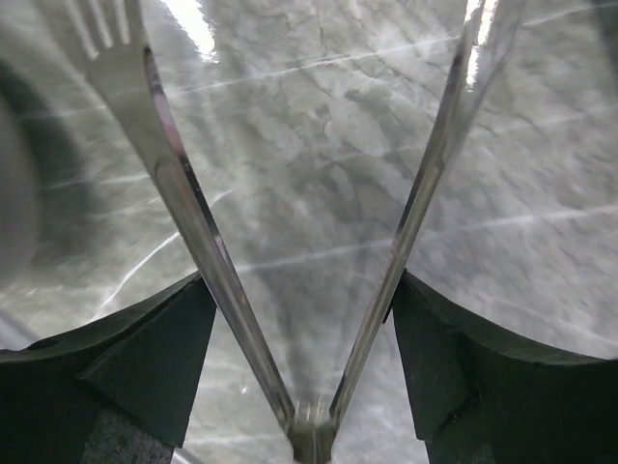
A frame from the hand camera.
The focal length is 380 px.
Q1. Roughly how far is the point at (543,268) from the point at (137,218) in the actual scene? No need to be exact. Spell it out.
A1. eighteen centimetres

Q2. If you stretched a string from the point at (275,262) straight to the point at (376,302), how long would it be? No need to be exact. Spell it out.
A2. five centimetres

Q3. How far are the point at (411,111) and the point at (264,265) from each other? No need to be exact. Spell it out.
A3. nine centimetres

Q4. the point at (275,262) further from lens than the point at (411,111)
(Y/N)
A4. Y

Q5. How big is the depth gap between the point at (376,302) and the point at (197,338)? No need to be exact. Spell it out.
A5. five centimetres

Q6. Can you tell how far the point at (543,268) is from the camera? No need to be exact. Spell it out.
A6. seventeen centimetres

